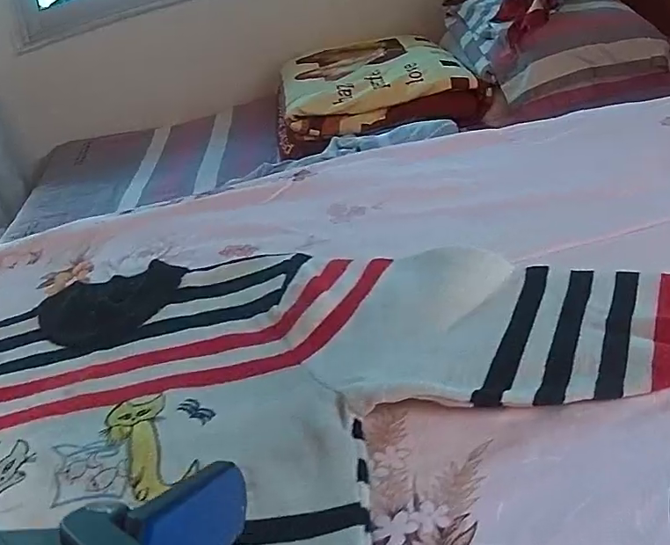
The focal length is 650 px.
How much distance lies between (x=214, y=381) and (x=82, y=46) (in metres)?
1.862

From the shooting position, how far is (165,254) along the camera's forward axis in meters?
0.661

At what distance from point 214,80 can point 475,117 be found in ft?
3.107

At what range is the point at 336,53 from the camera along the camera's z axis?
6.272 ft

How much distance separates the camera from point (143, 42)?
6.486 ft

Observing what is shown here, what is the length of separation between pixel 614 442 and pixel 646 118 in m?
0.506

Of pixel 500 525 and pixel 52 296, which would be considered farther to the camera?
pixel 52 296

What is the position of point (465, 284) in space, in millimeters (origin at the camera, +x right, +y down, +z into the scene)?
(100, 9, 499)

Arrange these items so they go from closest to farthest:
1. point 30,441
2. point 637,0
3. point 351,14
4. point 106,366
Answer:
point 30,441 < point 106,366 < point 637,0 < point 351,14

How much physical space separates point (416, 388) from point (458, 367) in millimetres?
42

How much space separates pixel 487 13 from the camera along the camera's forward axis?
1.612 m

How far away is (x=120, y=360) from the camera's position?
20.34 inches

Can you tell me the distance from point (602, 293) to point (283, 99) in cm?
138.6

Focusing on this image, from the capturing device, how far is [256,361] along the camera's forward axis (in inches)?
18.75

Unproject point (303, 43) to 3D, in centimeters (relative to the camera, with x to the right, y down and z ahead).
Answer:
(-12.1, -73.2, 202.3)

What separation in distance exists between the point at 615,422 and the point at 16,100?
86.32 inches

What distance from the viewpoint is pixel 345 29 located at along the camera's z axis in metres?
2.017

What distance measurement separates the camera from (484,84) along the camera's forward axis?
4.937 feet

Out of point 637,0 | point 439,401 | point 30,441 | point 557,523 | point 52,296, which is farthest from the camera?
point 637,0

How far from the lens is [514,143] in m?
0.712

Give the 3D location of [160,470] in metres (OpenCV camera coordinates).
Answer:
(-0.116, 0.124, 0.401)

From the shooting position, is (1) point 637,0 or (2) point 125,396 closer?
(2) point 125,396

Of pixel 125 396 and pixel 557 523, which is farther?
pixel 125 396
